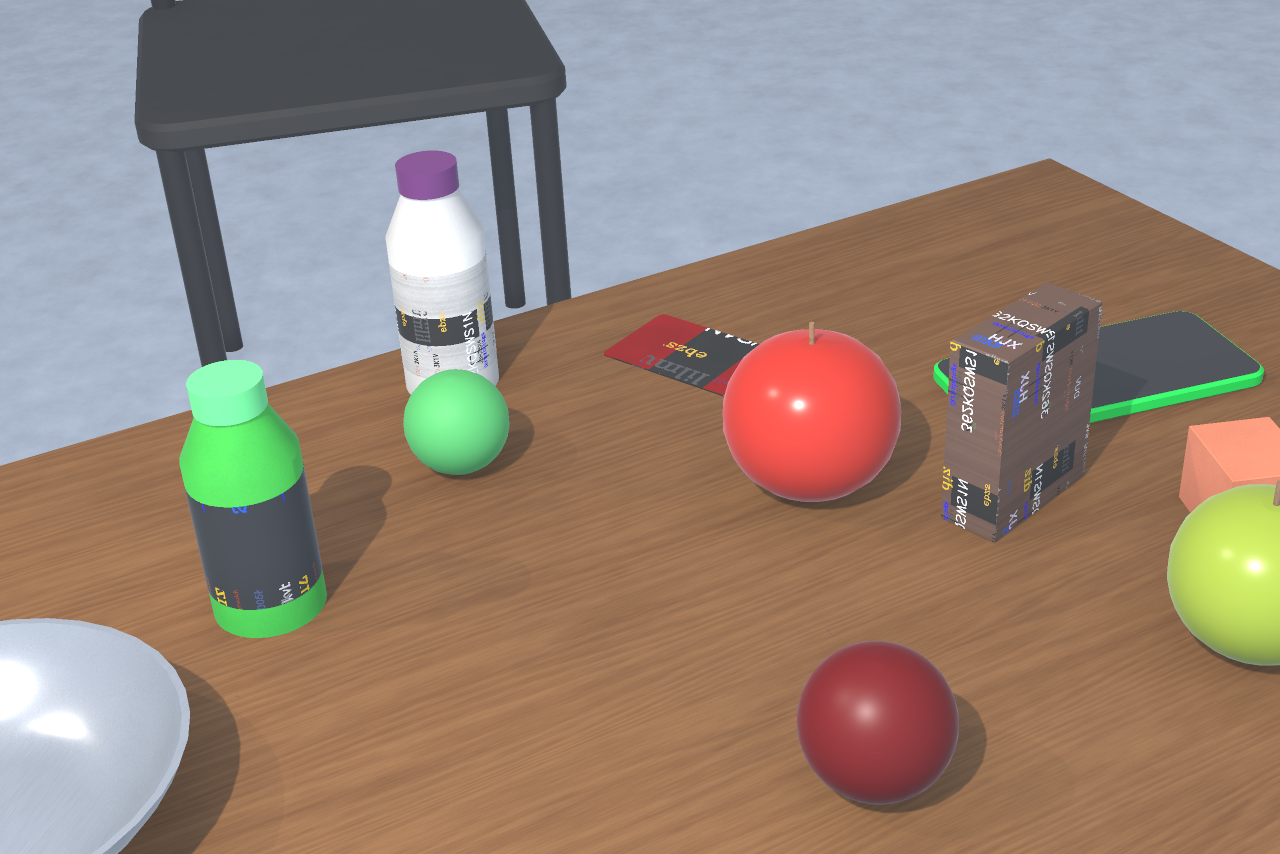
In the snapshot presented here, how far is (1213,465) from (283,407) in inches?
17.93

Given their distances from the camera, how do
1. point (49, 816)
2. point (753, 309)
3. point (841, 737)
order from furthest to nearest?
point (753, 309)
point (49, 816)
point (841, 737)

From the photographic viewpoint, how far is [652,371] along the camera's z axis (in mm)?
885

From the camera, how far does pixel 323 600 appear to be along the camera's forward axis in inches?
28.62

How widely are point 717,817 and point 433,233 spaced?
13.41 inches

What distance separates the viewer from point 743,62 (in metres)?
3.057

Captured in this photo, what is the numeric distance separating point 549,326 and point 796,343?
21.8 cm

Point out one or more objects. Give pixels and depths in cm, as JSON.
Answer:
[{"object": "card", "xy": [683, 352], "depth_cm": 90.0}, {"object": "bottle", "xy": [439, 273], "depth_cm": 82.8}]

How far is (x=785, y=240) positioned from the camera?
101.1 cm

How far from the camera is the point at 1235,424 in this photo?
2.442ft

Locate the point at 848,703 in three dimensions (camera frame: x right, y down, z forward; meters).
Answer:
(0.072, 0.095, 0.583)

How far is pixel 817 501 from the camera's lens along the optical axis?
76.3 centimetres

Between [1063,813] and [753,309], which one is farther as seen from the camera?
[753,309]

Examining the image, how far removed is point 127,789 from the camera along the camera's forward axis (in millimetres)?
625

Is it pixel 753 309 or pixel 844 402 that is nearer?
pixel 844 402

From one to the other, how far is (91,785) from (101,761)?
0.037ft

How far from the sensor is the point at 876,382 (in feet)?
2.439

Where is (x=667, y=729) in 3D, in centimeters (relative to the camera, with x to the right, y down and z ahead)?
(1.1, 11.7, 65.1)
